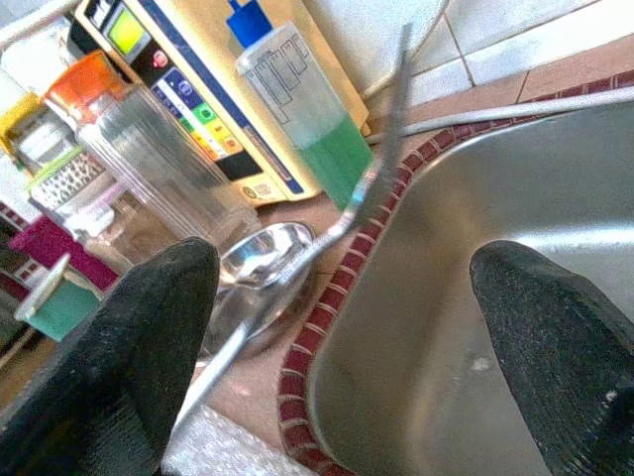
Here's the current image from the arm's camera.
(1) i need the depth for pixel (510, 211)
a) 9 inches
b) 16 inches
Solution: b) 16 inches
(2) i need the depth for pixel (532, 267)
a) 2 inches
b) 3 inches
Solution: b) 3 inches
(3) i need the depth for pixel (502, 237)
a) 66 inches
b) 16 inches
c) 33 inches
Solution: b) 16 inches
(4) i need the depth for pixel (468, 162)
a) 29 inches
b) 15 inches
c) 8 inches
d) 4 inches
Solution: b) 15 inches
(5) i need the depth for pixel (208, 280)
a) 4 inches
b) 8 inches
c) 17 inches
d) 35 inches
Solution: a) 4 inches
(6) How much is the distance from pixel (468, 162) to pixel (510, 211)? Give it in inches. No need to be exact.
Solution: 3 inches
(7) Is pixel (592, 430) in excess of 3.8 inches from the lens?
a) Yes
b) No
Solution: b) No
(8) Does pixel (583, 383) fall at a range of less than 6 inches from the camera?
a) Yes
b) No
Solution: a) Yes
